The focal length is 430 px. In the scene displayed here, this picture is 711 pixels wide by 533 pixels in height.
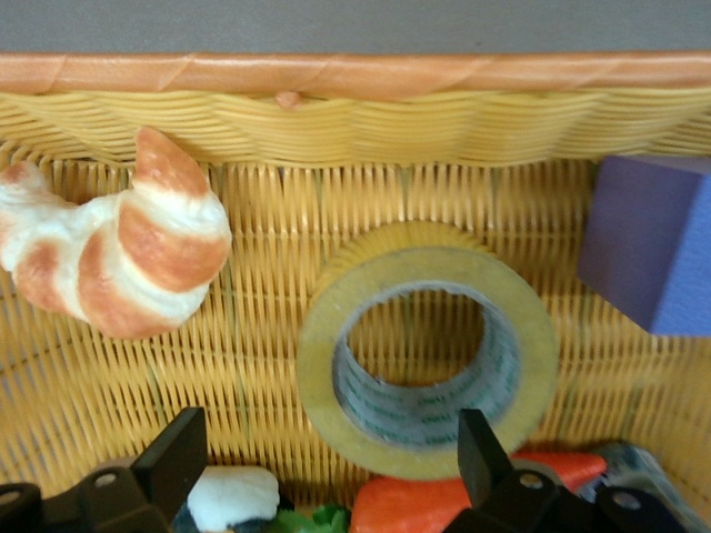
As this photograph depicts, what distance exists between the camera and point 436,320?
0.228 metres

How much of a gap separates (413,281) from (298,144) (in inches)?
2.94

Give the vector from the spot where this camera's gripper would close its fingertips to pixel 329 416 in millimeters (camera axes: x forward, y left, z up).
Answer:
(24, 3, -2)

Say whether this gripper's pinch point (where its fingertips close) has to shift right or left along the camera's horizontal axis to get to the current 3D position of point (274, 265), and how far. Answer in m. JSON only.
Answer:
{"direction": "left", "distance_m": 0.032}

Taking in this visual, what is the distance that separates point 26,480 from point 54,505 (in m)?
0.153

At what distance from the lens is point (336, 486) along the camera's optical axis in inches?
10.20

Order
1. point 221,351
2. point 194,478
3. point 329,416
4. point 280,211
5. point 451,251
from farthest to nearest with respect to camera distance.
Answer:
point 221,351 > point 280,211 > point 329,416 > point 451,251 > point 194,478

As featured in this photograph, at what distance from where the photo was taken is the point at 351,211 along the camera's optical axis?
8.28 inches

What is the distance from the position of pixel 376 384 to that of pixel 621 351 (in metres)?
0.133

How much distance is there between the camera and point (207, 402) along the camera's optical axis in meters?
0.246

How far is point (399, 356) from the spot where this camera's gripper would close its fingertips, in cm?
7.9

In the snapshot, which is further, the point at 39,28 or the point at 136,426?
the point at 136,426

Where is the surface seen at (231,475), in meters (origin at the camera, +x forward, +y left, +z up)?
(0.237, 0.071, -0.113)

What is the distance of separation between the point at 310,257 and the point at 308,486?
0.145 meters

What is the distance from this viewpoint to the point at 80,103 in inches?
5.90

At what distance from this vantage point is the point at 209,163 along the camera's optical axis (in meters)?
0.201

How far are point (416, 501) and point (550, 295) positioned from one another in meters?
0.132

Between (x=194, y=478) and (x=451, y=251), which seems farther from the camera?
(x=451, y=251)

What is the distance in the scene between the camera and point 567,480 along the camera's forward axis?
0.754 feet

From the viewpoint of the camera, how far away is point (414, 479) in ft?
0.656

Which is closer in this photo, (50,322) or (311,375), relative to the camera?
(311,375)

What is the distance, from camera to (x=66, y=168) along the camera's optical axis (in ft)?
0.654

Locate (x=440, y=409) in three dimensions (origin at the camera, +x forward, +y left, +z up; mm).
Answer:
(220, -42, -71)

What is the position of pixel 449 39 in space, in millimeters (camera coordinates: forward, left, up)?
(191, -40, 103)

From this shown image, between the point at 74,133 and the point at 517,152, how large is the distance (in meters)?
0.186

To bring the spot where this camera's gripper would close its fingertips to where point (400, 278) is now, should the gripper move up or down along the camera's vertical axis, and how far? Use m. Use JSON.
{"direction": "up", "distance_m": 0.060}

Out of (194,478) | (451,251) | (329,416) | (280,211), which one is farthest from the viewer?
(280,211)
